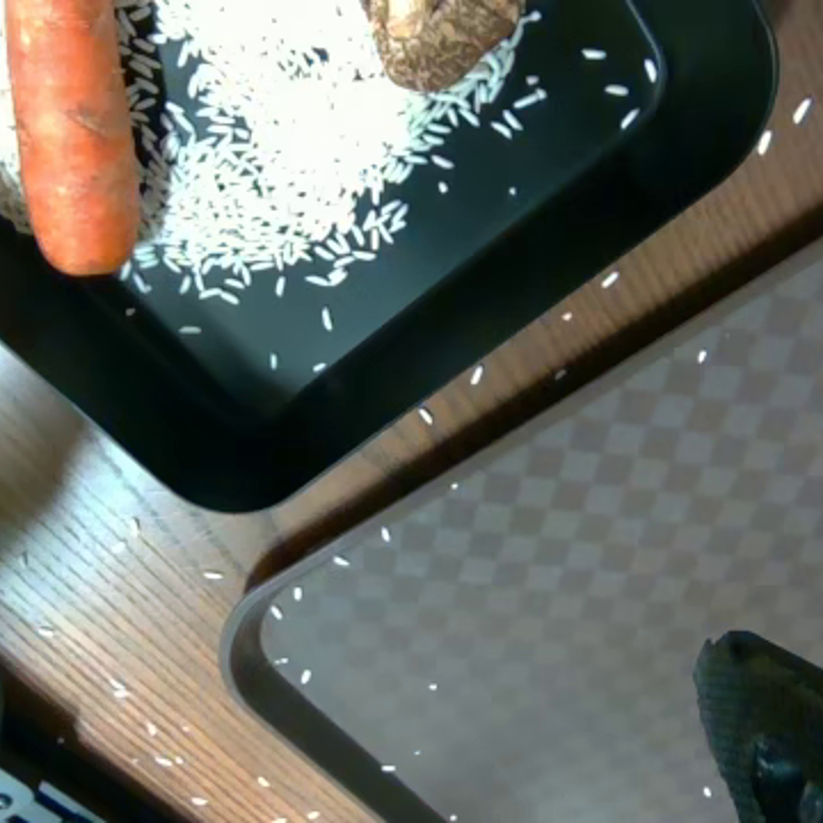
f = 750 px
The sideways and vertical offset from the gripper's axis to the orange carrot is 7 cm to the left and 6 cm up.
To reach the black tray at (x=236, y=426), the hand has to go left.
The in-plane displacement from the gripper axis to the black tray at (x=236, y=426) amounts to 4 cm to the left and 4 cm down.
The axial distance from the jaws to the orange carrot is 12 cm.
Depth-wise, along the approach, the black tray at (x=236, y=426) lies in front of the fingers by 14 cm.
